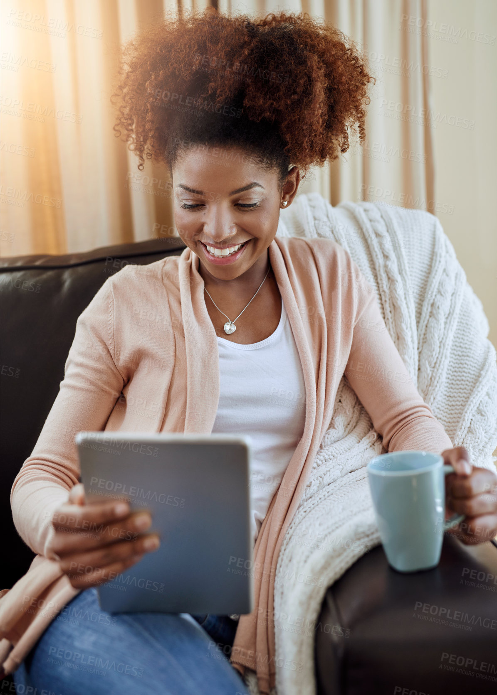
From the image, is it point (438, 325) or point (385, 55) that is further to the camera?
point (385, 55)

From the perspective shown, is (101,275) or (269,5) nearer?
(101,275)

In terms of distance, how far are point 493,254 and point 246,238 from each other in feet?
3.44

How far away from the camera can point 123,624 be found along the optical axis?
69 cm

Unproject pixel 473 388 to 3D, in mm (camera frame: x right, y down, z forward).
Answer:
(426, 77, 1071)

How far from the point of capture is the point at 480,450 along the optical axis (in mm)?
1026

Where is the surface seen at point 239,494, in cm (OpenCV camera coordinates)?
(-1, 16, 60)

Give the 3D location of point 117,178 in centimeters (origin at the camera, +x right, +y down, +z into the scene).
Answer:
(-35, -45, 150)

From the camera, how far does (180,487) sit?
600mm

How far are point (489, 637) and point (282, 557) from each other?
12.1 inches

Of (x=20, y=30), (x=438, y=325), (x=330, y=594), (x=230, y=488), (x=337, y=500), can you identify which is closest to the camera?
(x=230, y=488)

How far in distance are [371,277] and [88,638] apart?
83 centimetres

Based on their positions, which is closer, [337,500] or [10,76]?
[337,500]

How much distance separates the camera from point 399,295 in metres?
1.14

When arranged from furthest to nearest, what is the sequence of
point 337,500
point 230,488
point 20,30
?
point 20,30
point 337,500
point 230,488

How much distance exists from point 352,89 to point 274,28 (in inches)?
6.7

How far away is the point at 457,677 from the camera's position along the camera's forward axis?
61 cm

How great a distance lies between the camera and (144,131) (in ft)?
3.29

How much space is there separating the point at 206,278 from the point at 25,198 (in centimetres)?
69

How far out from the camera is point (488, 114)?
160 centimetres

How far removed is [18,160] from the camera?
1434mm

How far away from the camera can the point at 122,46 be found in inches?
55.4

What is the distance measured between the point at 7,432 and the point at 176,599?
604 millimetres
